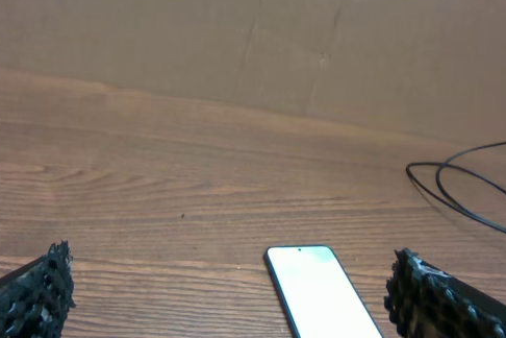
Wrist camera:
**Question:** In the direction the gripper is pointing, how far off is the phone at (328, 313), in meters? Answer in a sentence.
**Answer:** Ignoring sideways offset, the phone at (328, 313) is ahead of the fingertips along the approach axis by 0.124 meters.

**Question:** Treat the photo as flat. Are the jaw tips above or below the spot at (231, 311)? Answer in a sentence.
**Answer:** In the photo, the jaw tips are above the spot at (231, 311).

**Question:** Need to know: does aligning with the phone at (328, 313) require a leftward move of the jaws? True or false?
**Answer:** False.

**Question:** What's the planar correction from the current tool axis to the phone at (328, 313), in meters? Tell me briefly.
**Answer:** You'd move 0.079 meters to the right and 0.176 meters down.

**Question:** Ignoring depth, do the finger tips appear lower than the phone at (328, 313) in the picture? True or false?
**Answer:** False.

